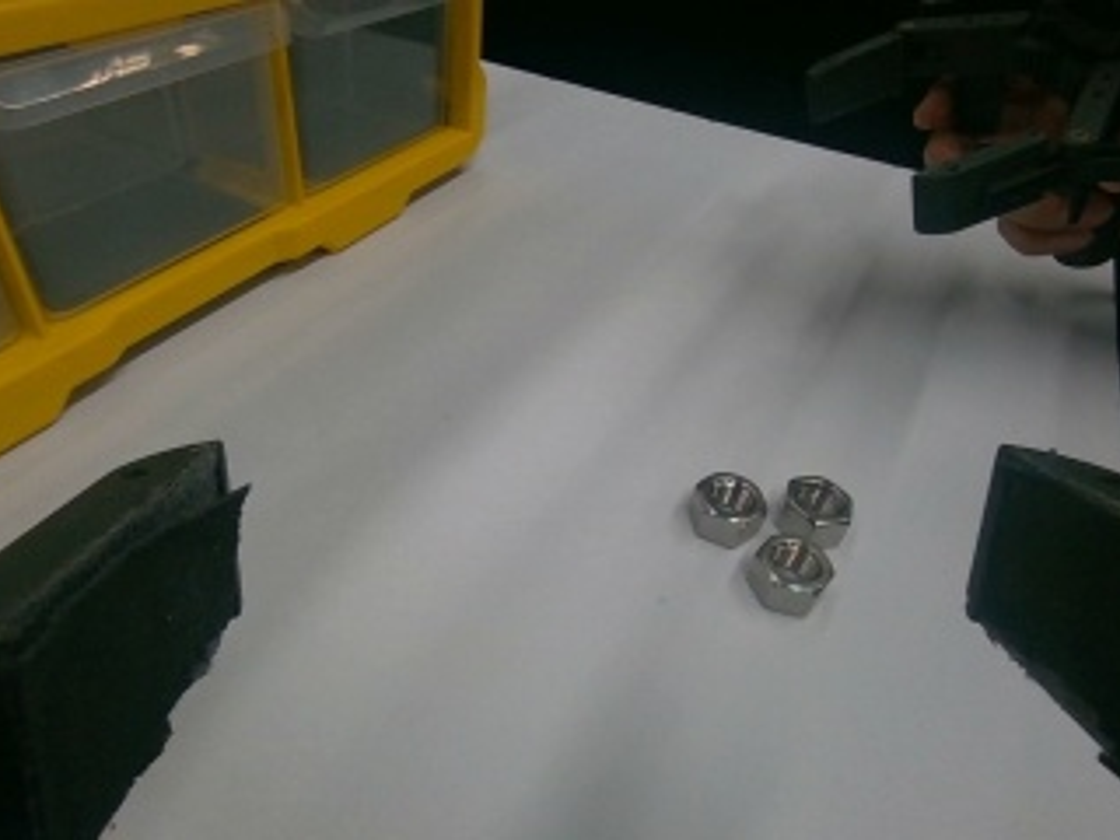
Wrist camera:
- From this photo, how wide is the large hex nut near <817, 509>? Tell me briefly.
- About 2.1 cm across.
